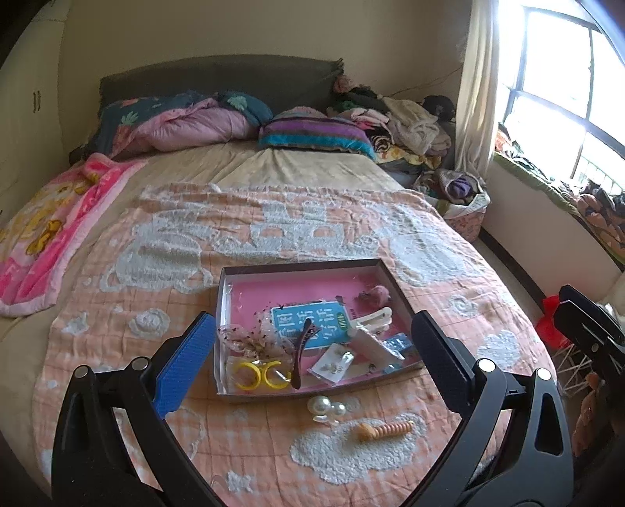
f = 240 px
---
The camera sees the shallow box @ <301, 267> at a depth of 43.0cm.
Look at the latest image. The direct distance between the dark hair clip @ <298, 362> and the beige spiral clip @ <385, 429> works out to 14.8cm.
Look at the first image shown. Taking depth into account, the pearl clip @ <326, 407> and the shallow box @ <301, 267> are 25.1cm apart.
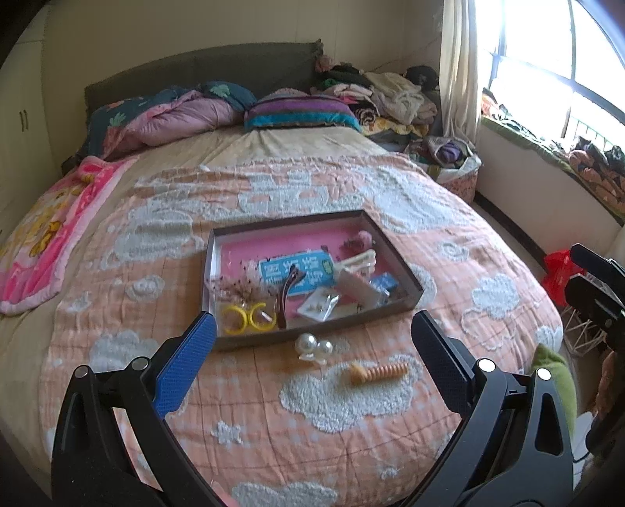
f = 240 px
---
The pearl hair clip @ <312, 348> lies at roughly 26.0cm from the camera.
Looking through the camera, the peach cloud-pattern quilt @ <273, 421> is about 21.5cm away.
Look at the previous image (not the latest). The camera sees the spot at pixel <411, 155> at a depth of 160.2cm.
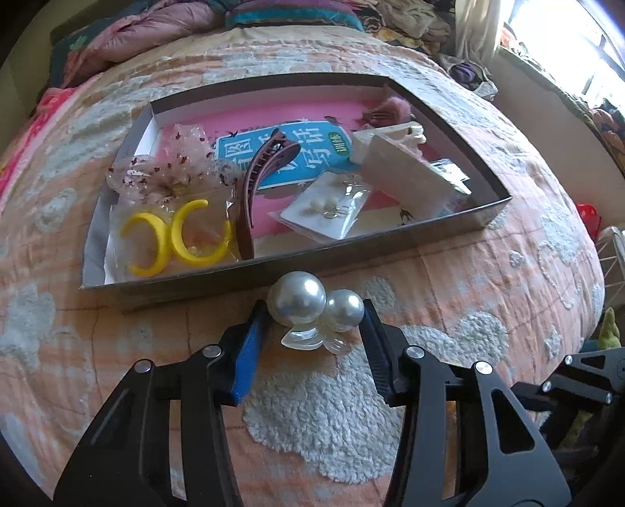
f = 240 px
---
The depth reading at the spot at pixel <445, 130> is 19.5cm.
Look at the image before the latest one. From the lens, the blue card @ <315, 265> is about 39.5cm away.
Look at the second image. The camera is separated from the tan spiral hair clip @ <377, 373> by 25.6cm.
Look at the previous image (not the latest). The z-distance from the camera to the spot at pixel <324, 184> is 63.8cm.
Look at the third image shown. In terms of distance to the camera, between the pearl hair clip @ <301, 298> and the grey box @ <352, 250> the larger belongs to the grey box.
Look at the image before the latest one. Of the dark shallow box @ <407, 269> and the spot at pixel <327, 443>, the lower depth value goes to the spot at pixel <327, 443>.
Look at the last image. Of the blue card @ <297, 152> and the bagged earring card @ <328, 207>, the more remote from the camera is the blue card.
